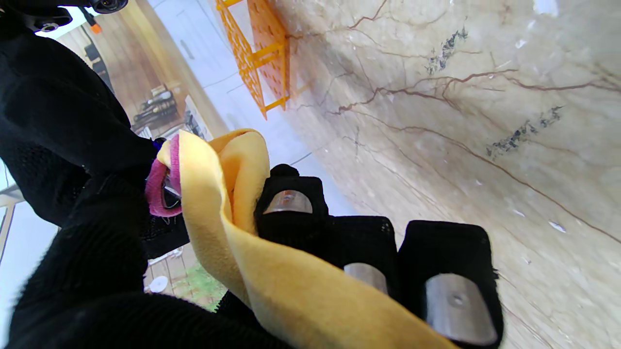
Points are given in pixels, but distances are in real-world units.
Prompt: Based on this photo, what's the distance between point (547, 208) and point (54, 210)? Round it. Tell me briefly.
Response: The Euclidean distance from point (547, 208) to point (54, 210) measures 24 centimetres.

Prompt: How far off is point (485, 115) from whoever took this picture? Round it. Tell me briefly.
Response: In camera coordinates, point (485, 115) has a depth of 13 centimetres.

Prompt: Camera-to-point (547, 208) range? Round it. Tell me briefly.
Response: The camera sees point (547, 208) at a depth of 13 centimetres.

